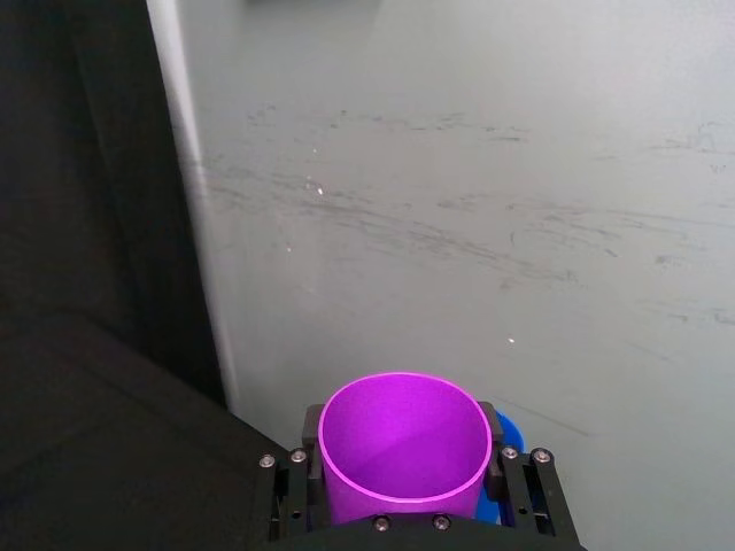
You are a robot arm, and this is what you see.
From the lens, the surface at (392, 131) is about 56.9 centimeters away.
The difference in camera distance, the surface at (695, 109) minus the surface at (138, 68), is -36.2 centimeters.
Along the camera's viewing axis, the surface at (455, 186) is 53.6 centimeters out.
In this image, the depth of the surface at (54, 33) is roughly 62.4 centimeters.
